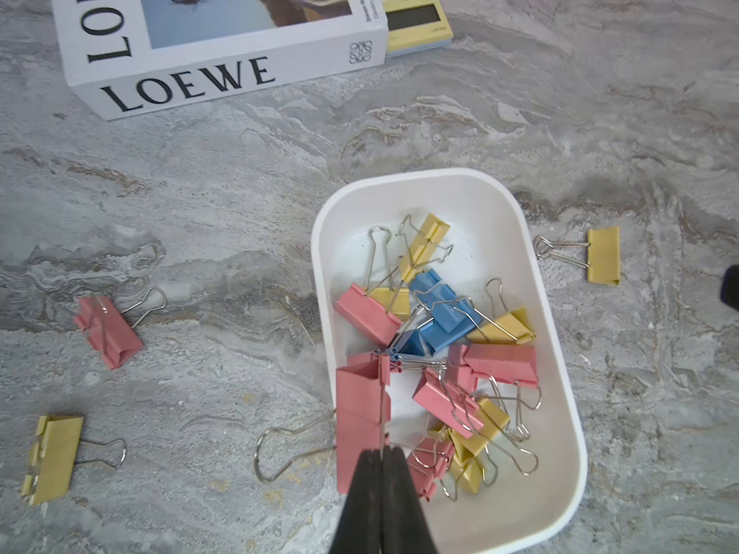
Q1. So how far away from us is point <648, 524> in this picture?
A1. 25.1 centimeters

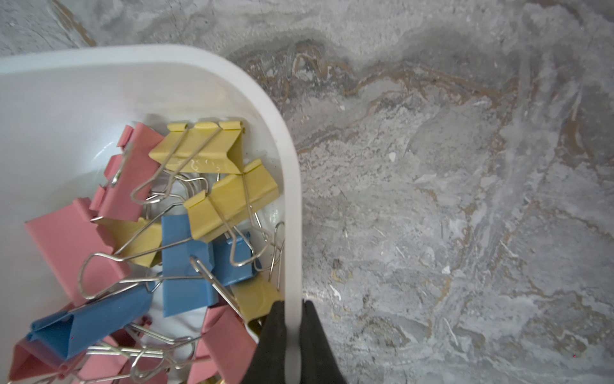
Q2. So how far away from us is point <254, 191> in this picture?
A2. 12.7 centimeters

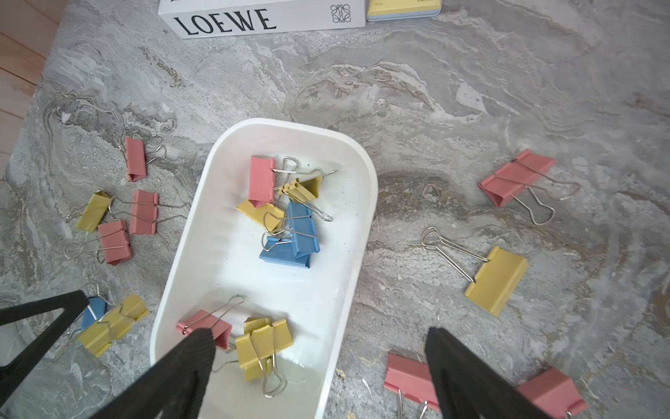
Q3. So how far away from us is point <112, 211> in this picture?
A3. 32.8 centimeters

